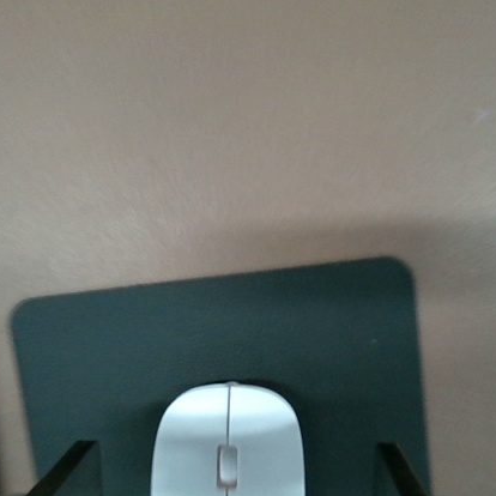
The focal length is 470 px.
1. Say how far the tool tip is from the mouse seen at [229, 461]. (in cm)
0.4 centimeters
